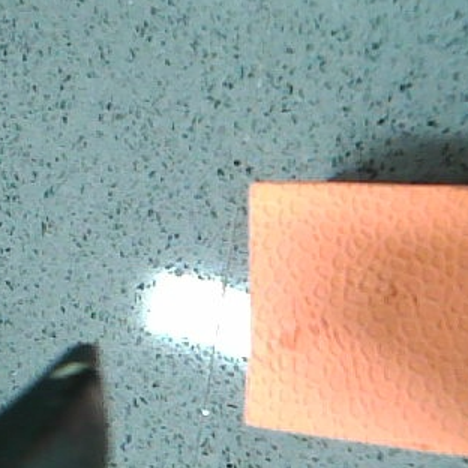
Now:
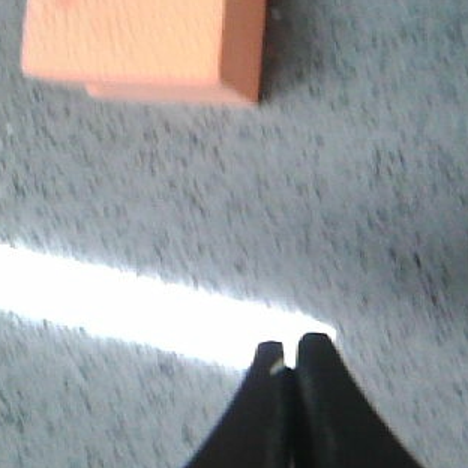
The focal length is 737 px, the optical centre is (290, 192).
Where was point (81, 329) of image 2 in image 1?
out of view
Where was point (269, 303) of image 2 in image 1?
out of view
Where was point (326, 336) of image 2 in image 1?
moved
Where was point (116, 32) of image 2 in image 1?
[354, 382]
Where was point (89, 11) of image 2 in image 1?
[320, 354]
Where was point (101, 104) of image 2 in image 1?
hidden
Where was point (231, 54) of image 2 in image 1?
out of view
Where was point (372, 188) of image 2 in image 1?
out of view
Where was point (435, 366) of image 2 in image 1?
out of view
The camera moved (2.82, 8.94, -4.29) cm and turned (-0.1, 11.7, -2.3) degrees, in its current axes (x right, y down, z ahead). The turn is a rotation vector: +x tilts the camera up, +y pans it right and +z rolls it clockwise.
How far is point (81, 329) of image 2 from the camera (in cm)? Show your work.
In image 1: out of view, so can't triangulate
Depth: about 27.7 cm
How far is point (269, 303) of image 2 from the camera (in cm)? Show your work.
In image 1: out of view, so can't triangulate
Depth: about 26.8 cm
